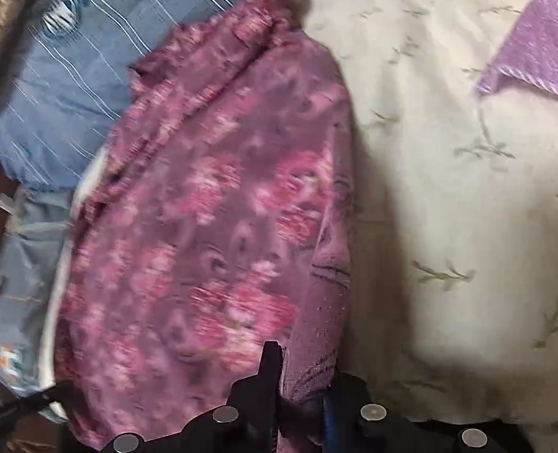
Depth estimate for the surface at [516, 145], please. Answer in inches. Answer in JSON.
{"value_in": 4.1}
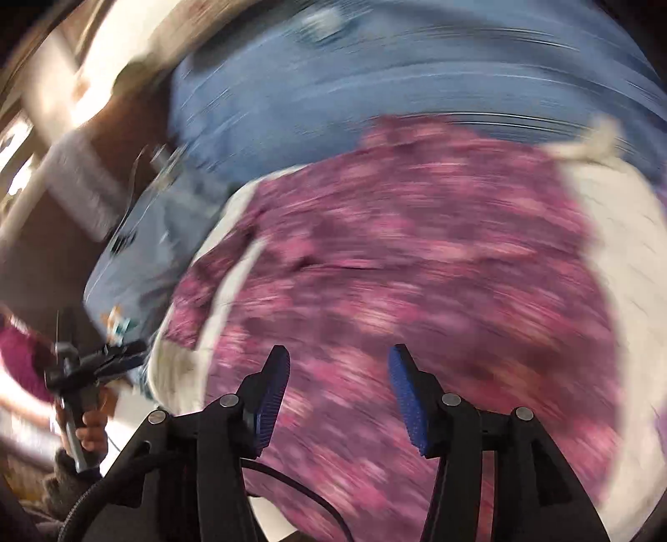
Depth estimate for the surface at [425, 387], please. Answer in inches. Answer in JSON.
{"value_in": 3.3}
